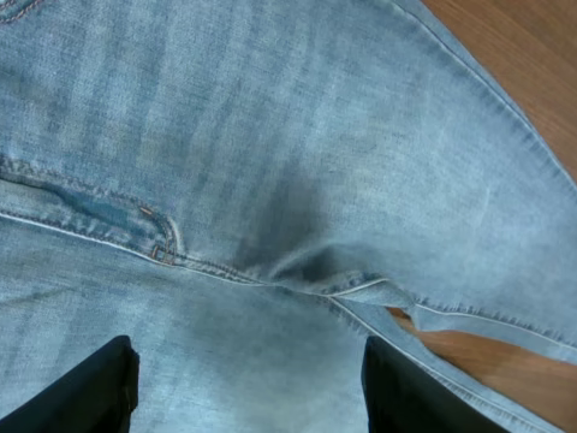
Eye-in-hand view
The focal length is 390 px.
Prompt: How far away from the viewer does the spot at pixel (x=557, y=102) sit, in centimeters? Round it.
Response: 36 cm.

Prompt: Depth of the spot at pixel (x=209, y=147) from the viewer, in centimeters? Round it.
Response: 24 cm.

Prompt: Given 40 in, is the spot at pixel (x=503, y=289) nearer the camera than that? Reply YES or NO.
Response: YES.

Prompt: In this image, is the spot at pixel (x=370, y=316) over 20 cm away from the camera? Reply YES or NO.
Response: YES.

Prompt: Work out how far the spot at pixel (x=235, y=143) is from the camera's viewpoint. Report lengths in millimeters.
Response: 247 mm.

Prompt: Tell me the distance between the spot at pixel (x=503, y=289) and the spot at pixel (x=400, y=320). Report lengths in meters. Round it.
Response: 0.13 m.

